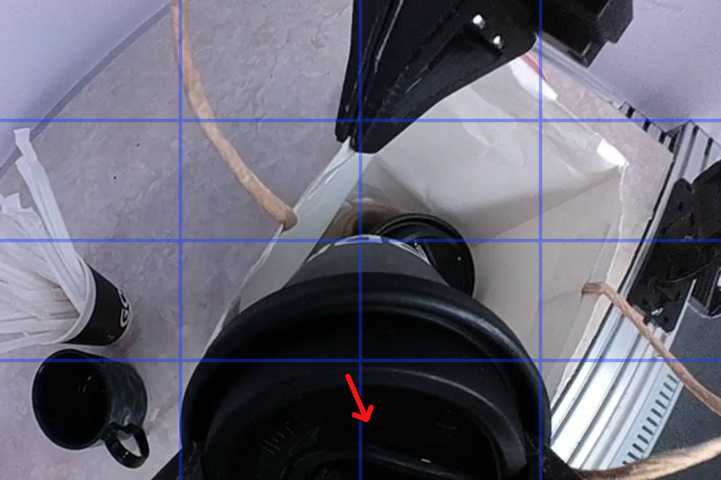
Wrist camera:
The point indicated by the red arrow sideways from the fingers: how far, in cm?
right: 0.1 cm

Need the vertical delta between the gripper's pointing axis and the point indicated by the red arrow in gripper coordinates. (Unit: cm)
up: 2.2 cm

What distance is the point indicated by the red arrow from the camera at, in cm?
about 8.0 cm

